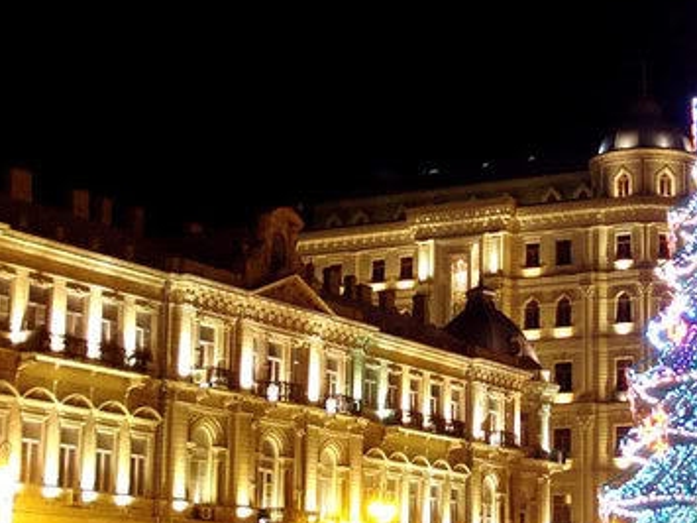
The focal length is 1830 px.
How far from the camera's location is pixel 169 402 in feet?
219

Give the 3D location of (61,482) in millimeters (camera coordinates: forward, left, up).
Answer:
(62048, 9574, -7385)

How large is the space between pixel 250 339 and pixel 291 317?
2.89 meters

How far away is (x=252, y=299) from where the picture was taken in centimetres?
7151

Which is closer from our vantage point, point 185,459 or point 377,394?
point 185,459

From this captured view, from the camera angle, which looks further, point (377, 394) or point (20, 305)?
point (377, 394)

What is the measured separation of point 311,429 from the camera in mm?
73917

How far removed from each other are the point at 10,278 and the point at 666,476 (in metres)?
26.5

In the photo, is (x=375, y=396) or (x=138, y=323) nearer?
(x=138, y=323)

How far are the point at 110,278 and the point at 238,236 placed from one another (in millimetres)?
10577

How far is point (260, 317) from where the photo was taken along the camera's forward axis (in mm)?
72206

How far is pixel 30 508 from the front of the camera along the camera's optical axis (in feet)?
197

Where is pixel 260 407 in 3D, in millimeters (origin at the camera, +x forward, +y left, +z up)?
(70860, 3387, -5627)

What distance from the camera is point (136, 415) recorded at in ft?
215

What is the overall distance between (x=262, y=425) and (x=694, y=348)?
100 ft

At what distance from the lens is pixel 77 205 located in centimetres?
6888

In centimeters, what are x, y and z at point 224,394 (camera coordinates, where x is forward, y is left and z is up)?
(6872, 460, -494)

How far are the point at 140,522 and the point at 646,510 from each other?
25.7 m

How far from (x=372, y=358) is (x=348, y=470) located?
5605mm

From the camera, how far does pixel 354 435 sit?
76841 mm

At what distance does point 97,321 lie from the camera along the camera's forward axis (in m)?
64.6
